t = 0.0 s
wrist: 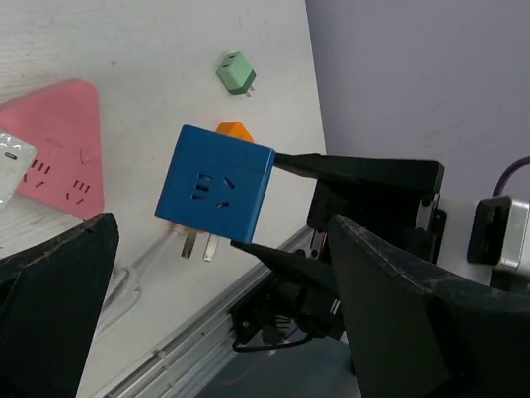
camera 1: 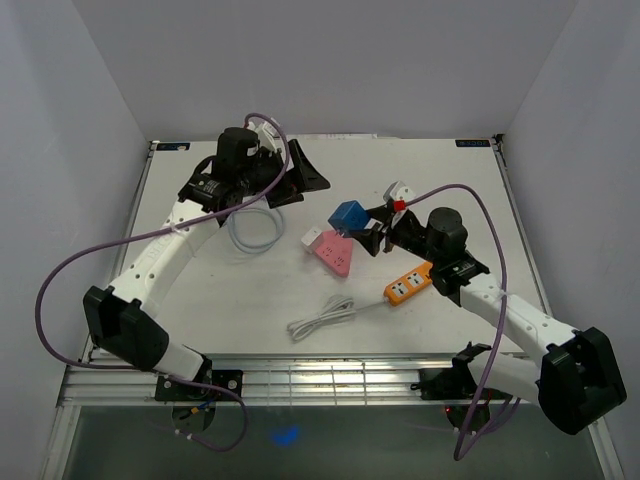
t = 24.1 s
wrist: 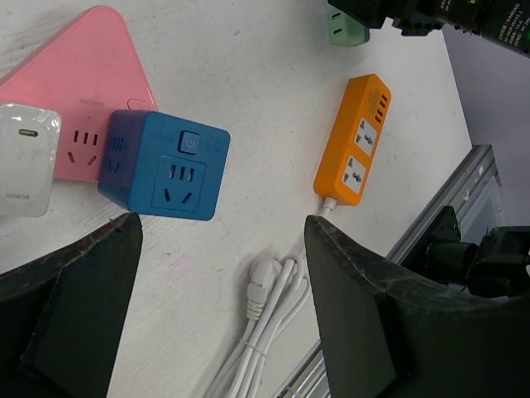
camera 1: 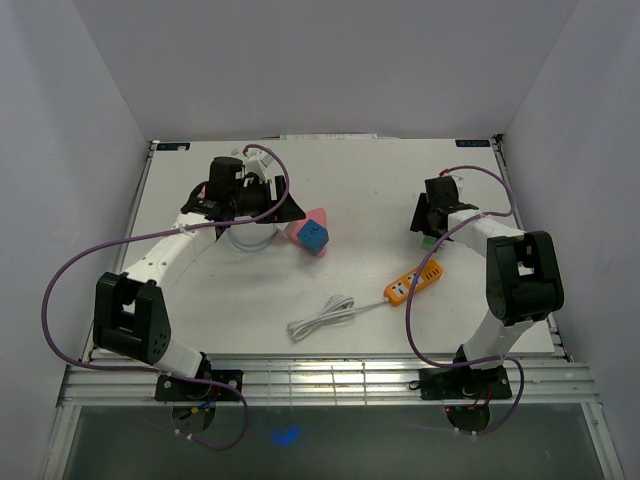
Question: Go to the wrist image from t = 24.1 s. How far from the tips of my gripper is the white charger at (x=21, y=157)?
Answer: 11.0 cm

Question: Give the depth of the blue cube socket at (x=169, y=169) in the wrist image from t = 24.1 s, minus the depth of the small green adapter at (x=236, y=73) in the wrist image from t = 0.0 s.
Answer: -30.3 cm

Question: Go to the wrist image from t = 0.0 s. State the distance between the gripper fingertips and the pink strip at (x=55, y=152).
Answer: 25.3 cm

